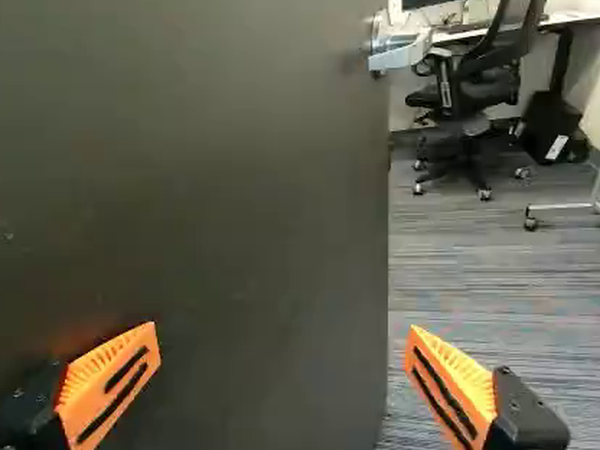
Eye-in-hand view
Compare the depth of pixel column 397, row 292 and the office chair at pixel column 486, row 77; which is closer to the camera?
pixel column 397, row 292
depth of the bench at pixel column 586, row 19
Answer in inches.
81.6 in
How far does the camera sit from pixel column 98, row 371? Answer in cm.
13.0 cm
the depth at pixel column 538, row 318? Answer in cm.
128.8 cm
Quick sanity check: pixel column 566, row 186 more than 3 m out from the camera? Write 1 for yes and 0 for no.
0
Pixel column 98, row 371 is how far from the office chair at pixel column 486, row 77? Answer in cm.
220.6 cm
